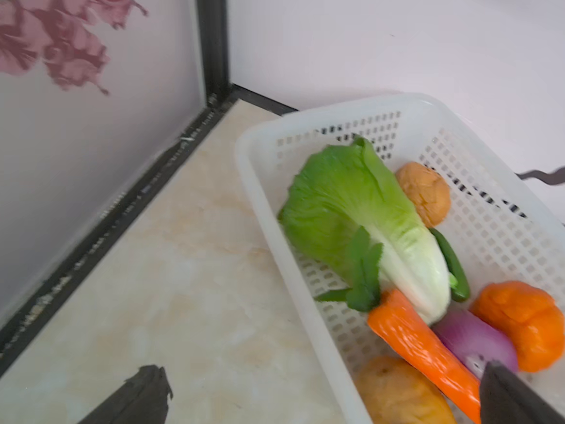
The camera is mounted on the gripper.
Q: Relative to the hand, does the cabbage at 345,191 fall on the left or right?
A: Right, I think.
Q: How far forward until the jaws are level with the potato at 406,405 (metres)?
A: Close to 0.082 metres.
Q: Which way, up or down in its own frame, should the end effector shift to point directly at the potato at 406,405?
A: For pointing at the potato at 406,405, the required vertical shift in the tool frame is down.
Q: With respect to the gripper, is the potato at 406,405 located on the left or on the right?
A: I'm going with right.
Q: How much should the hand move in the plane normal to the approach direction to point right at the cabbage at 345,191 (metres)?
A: Move the gripper 0.025 metres to the right and 0.034 metres down.
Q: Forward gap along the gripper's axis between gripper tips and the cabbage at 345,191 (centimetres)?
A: Estimated 19.4 centimetres.
